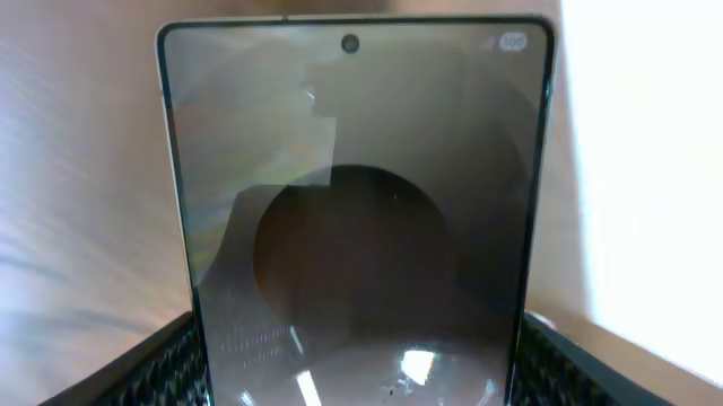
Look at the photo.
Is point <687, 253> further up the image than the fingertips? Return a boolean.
True
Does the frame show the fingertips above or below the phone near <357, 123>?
Below
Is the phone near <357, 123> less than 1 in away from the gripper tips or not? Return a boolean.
False
